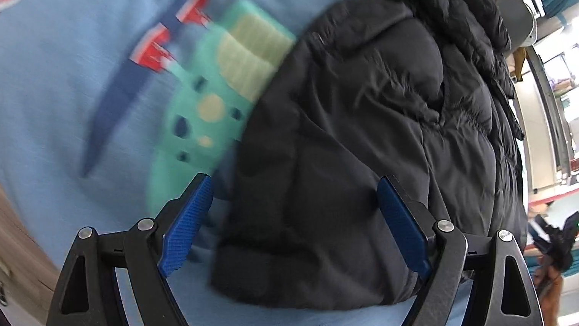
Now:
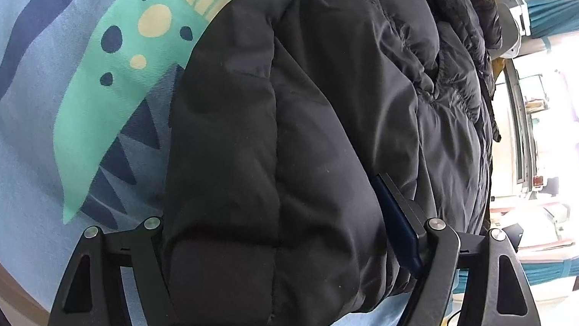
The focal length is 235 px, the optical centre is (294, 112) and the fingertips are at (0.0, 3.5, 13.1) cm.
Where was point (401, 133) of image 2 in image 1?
[409, 163]
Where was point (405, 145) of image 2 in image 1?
[414, 172]
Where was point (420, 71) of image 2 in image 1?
[422, 109]
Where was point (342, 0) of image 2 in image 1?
[348, 69]
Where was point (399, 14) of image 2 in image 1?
[399, 63]
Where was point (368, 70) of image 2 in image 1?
[374, 122]
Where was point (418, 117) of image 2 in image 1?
[424, 146]
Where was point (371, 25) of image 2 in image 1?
[371, 87]
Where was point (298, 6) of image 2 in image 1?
[315, 80]
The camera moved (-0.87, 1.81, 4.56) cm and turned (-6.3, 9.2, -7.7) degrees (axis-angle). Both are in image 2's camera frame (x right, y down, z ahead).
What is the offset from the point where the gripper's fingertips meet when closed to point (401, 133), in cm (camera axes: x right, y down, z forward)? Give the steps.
Match in image 1: (409, 163)
Lens distortion: too large to triangulate
Depth ≈ 12.3 cm
Right of the camera ≈ 6.1 cm
Down from the camera ≈ 1.2 cm
From the fingertips = (right, down, depth) - fingertips = (6.1, 1.2, 12.3) - (0.0, 3.5, 13.1) = (6.1, -2.3, -0.8) cm
Would closing now pinch that exact spot? no
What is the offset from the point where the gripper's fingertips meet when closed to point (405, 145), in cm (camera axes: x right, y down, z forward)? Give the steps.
Match in image 1: (414, 172)
Lens distortion: too large to triangulate
Depth ≈ 12.2 cm
Right of the camera ≈ 6.3 cm
Down from the camera ≈ 1.8 cm
From the fingertips = (right, down, depth) - fingertips = (6.3, 1.8, 12.2) - (0.0, 3.5, 13.1) = (6.3, -1.7, -0.9) cm
Would closing now pinch that exact spot? no
